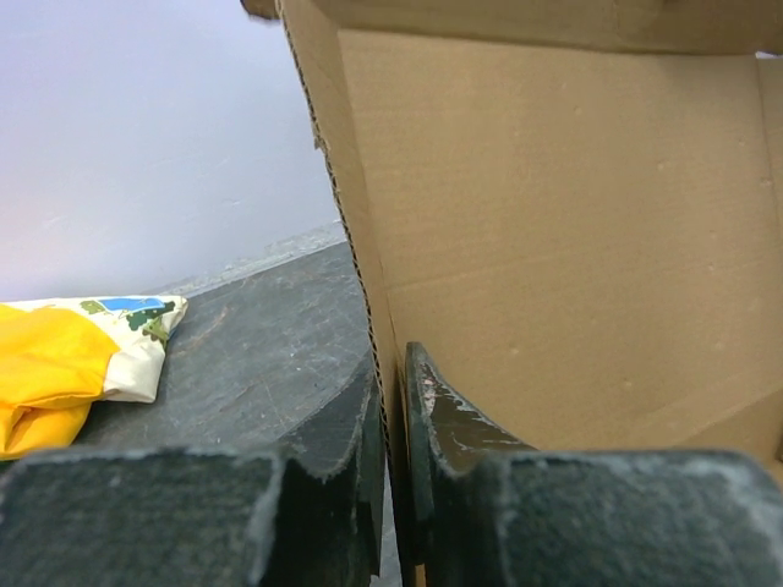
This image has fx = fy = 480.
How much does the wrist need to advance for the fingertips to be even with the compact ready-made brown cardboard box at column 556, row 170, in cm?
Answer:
The compact ready-made brown cardboard box at column 556, row 170 is 8.0 cm ahead.
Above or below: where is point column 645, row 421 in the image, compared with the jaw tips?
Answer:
Point column 645, row 421 appears below the jaw tips in the image.
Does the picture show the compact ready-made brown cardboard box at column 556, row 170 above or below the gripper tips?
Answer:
In the picture, the compact ready-made brown cardboard box at column 556, row 170 is above the gripper tips.
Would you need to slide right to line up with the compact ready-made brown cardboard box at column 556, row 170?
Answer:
yes
